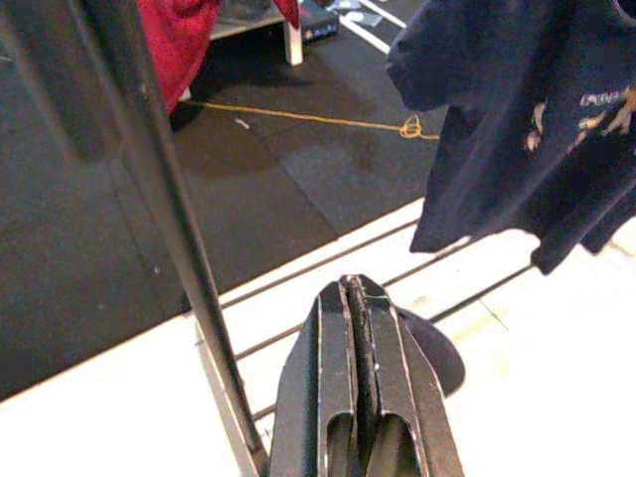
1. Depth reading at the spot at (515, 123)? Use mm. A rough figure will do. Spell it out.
four hundred fifty millimetres
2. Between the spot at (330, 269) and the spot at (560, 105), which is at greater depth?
the spot at (330, 269)
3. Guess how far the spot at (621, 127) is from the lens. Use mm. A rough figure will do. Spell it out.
four hundred thirty-seven millimetres
